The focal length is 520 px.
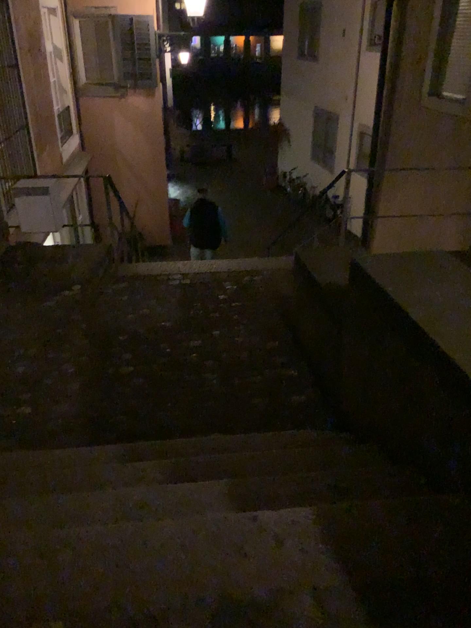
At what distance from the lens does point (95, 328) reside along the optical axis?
3.96 metres

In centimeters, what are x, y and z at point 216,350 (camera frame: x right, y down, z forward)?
(-13, 31, 365)

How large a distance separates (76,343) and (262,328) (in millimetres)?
1368

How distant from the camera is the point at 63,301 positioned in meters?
4.39

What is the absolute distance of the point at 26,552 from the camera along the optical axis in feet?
5.04

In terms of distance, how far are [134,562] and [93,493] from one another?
539 millimetres

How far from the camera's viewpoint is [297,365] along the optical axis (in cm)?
348

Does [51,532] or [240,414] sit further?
[240,414]

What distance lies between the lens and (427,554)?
1.50 metres

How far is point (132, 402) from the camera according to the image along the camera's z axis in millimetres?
3160

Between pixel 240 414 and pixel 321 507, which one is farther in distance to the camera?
pixel 240 414

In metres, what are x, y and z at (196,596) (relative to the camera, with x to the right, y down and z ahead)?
(-0.10, 0.77, 1.38)

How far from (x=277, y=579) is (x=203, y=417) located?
5.33ft

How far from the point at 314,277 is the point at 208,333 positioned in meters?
1.00

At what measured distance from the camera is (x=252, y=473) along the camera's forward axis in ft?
6.82

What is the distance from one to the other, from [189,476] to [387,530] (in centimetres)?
82

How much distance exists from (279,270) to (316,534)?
357 cm

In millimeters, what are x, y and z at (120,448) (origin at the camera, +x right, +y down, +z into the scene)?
(-547, 679, 2490)

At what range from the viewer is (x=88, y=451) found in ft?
8.05

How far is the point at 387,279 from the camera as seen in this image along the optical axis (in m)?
2.33
